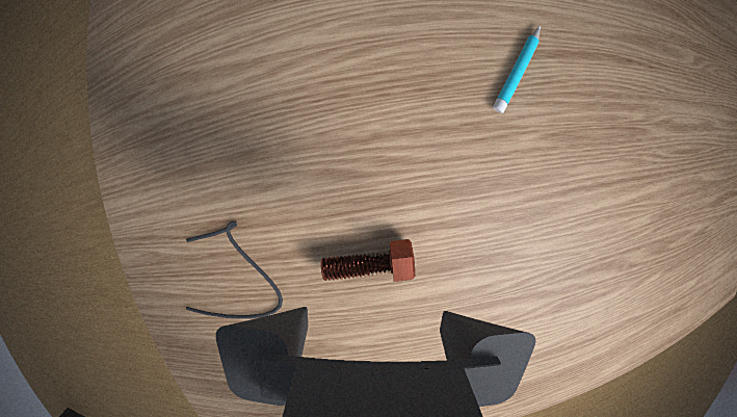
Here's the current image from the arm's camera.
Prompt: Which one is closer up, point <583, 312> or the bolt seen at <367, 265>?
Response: Going with the bolt seen at <367, 265>.

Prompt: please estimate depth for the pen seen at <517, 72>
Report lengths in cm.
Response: Approximately 21 cm.

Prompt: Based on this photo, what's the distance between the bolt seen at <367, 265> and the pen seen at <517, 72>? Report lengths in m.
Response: The distance is about 0.20 m.

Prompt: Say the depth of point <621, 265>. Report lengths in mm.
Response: Looks like 255 mm.

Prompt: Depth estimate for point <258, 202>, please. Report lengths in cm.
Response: Looks like 24 cm.

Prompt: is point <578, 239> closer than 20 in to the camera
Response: yes

